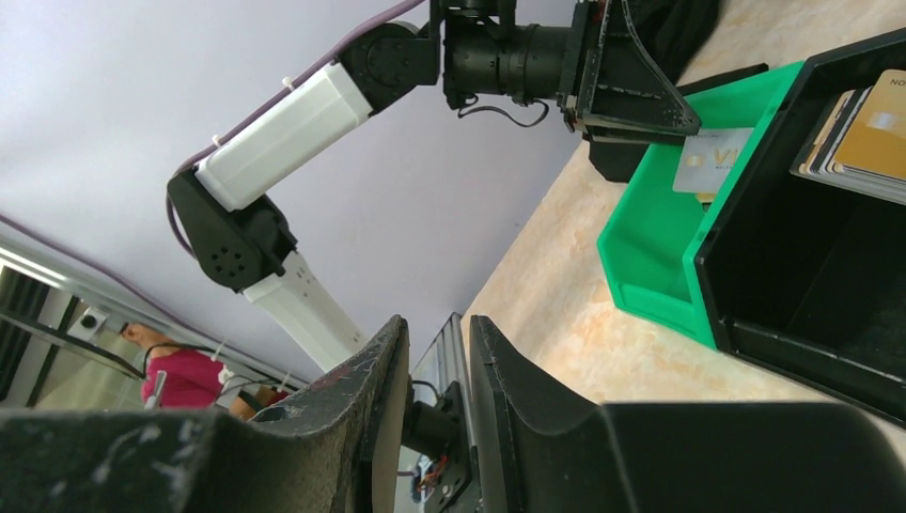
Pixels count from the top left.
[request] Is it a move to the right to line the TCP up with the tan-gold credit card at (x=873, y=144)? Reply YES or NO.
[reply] YES
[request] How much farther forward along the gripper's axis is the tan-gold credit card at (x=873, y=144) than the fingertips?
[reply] Something like 10.8 centimetres.
